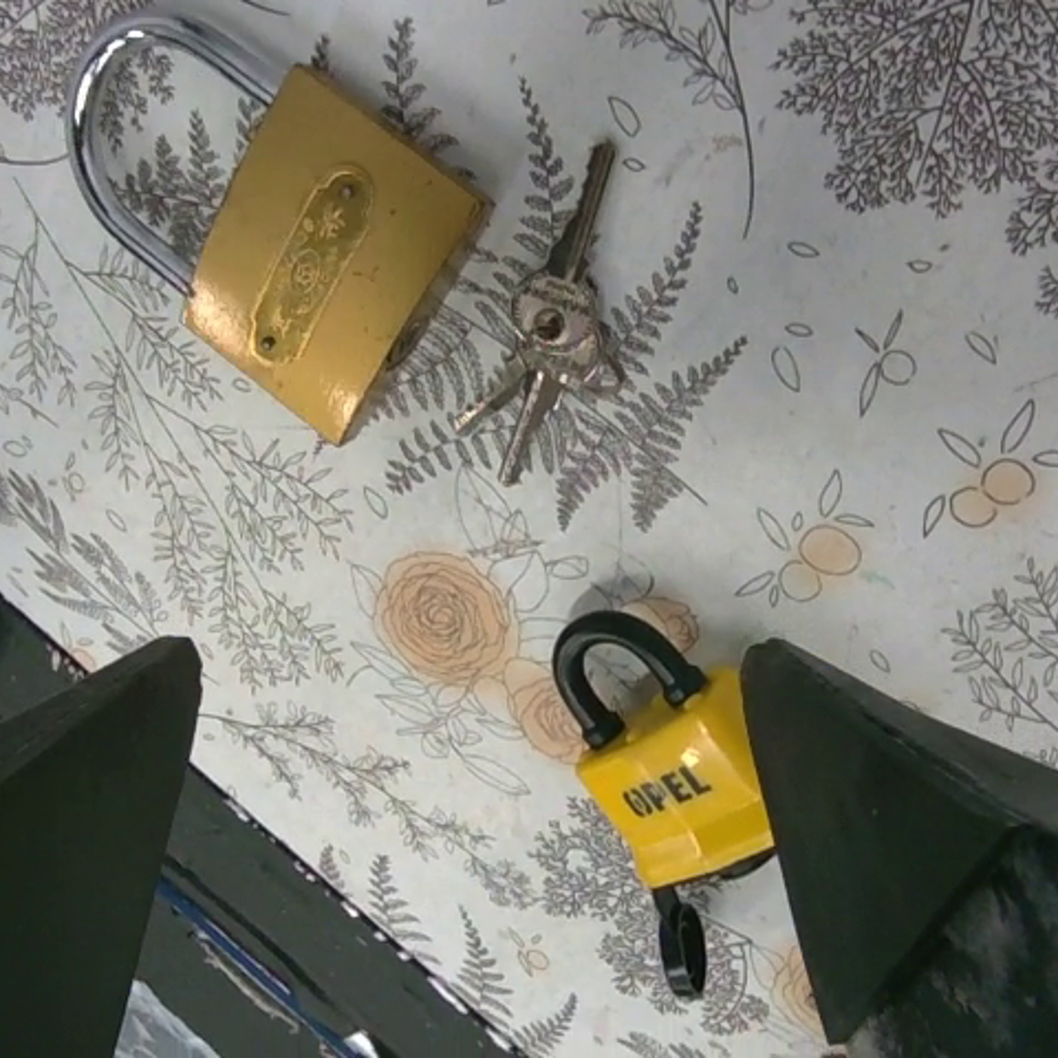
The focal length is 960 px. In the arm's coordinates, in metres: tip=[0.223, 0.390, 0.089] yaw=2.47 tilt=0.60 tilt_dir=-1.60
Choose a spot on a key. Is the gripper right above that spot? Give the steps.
Key: at (567, 258)
Spot straight below the gripper: (610, 486)
Offset right in the image ≈ -0.011 m
Offset up in the image ≈ 0.050 m
Image right, in the arm's axes = (cos(yaw), sin(yaw)) = (cos(2.47), sin(2.47)) = (-0.783, 0.622)
Image up, in the arm's axes = (-sin(yaw), cos(yaw)) = (-0.622, -0.783)
Move = offset right * image right + offset up * image up = -0.011 * (-0.783, 0.622) + 0.050 * (-0.622, -0.783) = (-0.022, -0.046) m
New position = tip + move = (0.223, 0.390) + (-0.022, -0.046) = (0.201, 0.344) m
Distance to move = sqrt((-0.022)^2 + (-0.046)^2) = 0.051 m
Lined up (within 0.02 m)? 0.051 >= 0.02, so no
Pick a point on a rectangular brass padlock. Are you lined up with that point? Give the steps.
Rectangular brass padlock: at (347, 221)
Spot straight below the gripper: (610, 486)
Offset right in the image ≈ -0.055 m
Offset up in the image ≈ 0.058 m
Image right, in the arm's axes = (cos(yaw), sin(yaw)) = (cos(2.47), sin(2.47)) = (-0.783, 0.622)
Image up, in the arm's axes = (-sin(yaw), cos(yaw)) = (-0.622, -0.783)
Move = offset right * image right + offset up * image up = -0.055 * (-0.783, 0.622) + 0.058 * (-0.622, -0.783) = (0.007, -0.080) m
New position = tip + move = (0.223, 0.390) + (0.007, -0.080) = (0.230, 0.310) m
Distance to move = sqrt(0.007^2 + (-0.080)^2) = 0.080 m
Lined up (within 0.02 m)? 0.080 >= 0.02, so no
